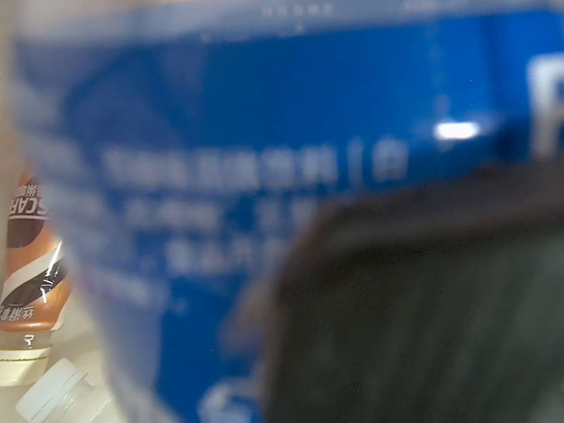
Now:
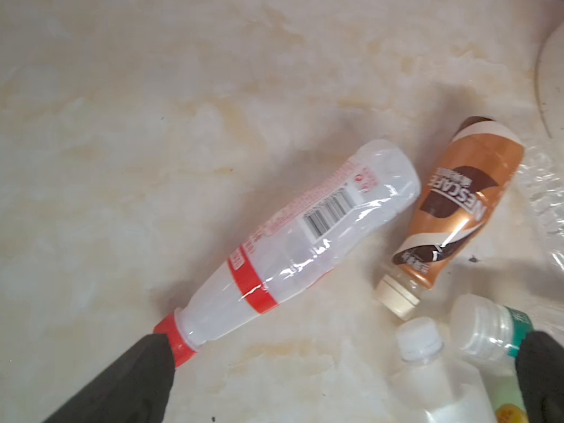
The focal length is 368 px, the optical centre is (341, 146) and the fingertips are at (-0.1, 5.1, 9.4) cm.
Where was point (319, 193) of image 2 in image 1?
out of view
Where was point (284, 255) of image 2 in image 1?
out of view
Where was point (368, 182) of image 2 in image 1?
out of view
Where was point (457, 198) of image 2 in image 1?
[37, 212]
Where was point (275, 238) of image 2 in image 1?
out of view
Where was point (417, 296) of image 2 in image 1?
[41, 345]
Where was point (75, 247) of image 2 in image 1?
out of view
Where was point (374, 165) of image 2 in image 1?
out of view
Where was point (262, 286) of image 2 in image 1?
out of view
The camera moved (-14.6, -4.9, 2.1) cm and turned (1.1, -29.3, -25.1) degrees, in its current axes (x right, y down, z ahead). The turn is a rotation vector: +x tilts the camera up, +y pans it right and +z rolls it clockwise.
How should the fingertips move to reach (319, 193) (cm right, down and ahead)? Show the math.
In image 1: out of view, so can't triangulate
Estimated depth ≈ 26.3 cm
Right of the camera ≈ -1.6 cm
Down from the camera ≈ 3.1 cm
From the fingertips = (right, down, depth) - fingertips = (-1.6, 3.1, 26.3) - (-0.1, 5.1, 9.4) = (-1.5, -2.0, 16.9) cm
If I closed now, would that point be between the fingertips? no
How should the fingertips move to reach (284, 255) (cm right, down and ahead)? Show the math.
In image 1: out of view, so can't triangulate
Estimated depth ≈ 24.5 cm
Right of the camera ≈ -3.9 cm
Down from the camera ≈ 6.8 cm
From the fingertips = (right, down, depth) - fingertips = (-3.9, 6.8, 24.5) - (-0.1, 5.1, 9.4) = (-3.8, 1.7, 15.1) cm
If I closed now, would that point be between the fingertips? no
